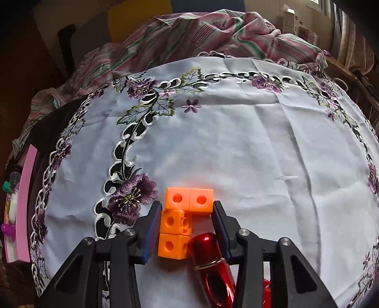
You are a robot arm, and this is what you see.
Out of the orange block assembly at [182, 217] and the red metallic cylinder at [213, 264], which is closer in? Answer in a sentence. -> The red metallic cylinder sits closer.
The point at [256, 200] or the point at [204, 132], farther from camera? Answer in a sentence. -> The point at [204, 132] is further.
So how far away from us is the tablecloth at [236, 142] in this picture, in metres? Roughly is fine. Tell me briefly. -> 0.16 metres from the camera.
What's the z-distance of the point at [84, 153] from the camera, in metres? Roughly is fine. Answer in a sentence. -> The camera is 0.19 metres from the point at [84, 153].
Straight-line distance, the point at [174, 119] to the tablecloth at [236, 142], in metres? Roughly is fine. Answer in a sentence. -> That's roughly 0.09 metres.
How much further from the lens than the point at [181, 166] is the point at [174, 119], in metres? Roughly is fine. Tell me briefly. -> 0.04 metres.
What is the Euclidean distance between the red metallic cylinder at [213, 264] and the orange block assembly at [182, 217], in metres? Roughly is fine. Tell me briefly. -> ~0.04 metres
